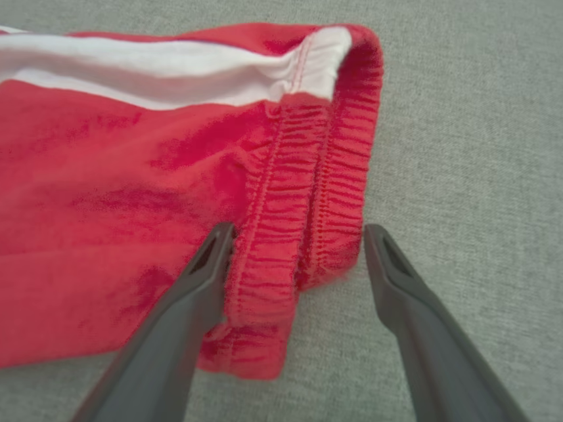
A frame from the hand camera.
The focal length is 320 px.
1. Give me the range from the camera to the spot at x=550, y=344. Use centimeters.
10.7 cm
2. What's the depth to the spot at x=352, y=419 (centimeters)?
10.0 cm
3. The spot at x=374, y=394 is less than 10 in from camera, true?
Yes
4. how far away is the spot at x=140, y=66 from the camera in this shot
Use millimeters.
121 mm
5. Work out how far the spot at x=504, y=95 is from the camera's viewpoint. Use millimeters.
151 mm
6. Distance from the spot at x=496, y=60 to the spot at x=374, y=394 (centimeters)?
17.1 cm
